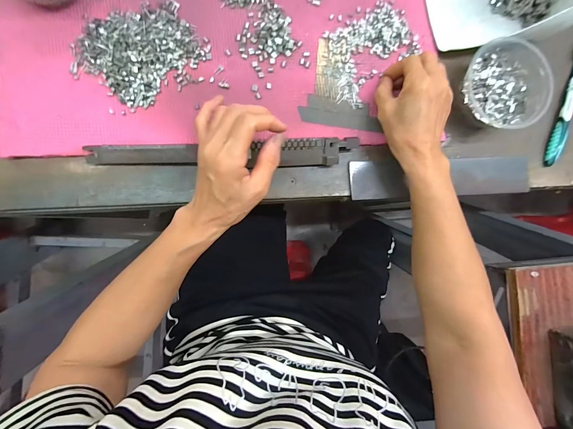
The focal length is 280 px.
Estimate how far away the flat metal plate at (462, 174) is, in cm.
36.3
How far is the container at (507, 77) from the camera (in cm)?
34.6
